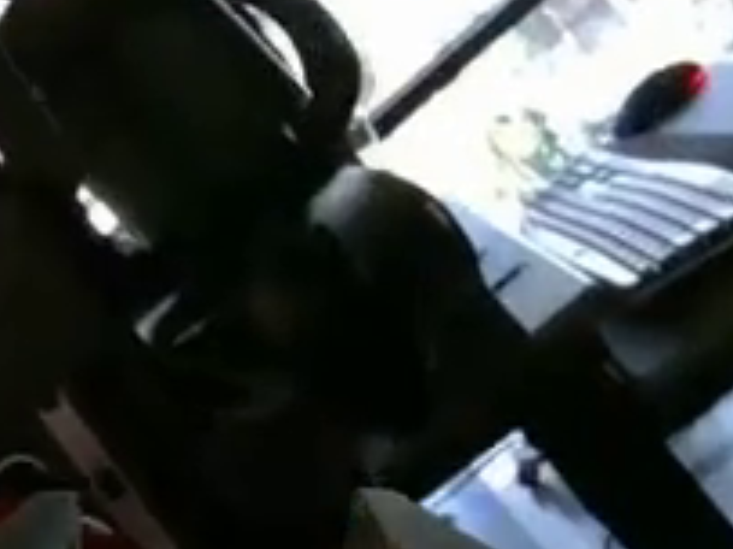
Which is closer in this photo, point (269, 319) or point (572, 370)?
point (269, 319)

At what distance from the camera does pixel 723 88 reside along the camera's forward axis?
4.410 feet

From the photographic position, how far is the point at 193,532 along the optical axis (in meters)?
0.20

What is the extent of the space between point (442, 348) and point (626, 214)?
879 millimetres

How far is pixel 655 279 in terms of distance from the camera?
0.98m

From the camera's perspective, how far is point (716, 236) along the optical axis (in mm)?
983

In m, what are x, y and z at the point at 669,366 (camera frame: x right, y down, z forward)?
(0.214, 0.069, 0.921)

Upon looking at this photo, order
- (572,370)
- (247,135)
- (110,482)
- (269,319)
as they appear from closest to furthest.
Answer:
(110,482) < (269,319) < (247,135) < (572,370)

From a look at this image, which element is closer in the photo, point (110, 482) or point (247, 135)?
point (110, 482)

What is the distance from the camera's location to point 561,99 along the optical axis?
349.4 centimetres

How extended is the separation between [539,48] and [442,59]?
0.27 metres

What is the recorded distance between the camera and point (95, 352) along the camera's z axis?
7.12 inches

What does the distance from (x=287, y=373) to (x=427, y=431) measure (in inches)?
1.73

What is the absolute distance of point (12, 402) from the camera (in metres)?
0.17

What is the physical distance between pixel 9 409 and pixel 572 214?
107.3 centimetres

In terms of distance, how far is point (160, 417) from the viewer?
20.2cm

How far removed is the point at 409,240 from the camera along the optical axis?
27.8cm

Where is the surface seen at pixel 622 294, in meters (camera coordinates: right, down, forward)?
(0.191, 0.017, 0.976)

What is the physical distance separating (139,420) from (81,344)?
0.03 m

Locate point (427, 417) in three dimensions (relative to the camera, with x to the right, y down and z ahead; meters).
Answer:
(0.012, 0.030, 0.254)

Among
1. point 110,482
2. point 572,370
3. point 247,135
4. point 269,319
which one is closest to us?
point 110,482

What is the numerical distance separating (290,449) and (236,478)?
1.2 centimetres
